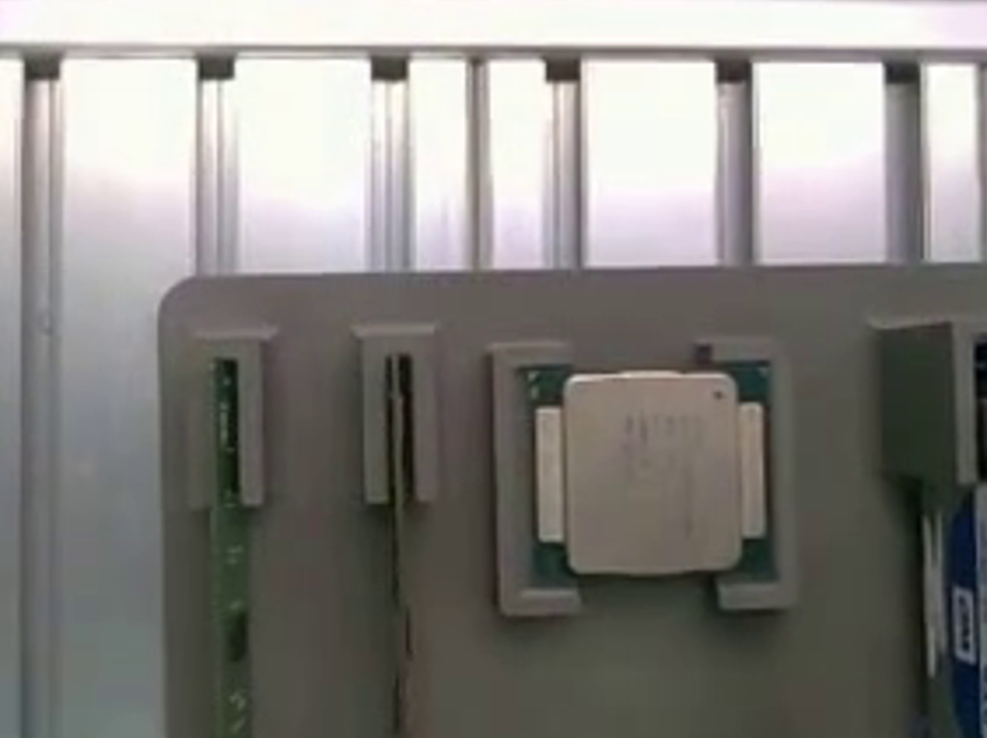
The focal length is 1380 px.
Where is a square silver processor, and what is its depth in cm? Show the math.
Position in the image: (652, 456)
Edges: (654, 372), (654, 575)
Size in the image = 575 - 372 = 203 px
Physical size ≈ 4.3 cm
Distance from the camera = focal length * physical size / size in the image = 1380 * 4.3 / 203 = 29.2 cm
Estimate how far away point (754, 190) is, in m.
0.318
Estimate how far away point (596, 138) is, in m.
0.318
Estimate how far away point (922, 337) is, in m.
0.287
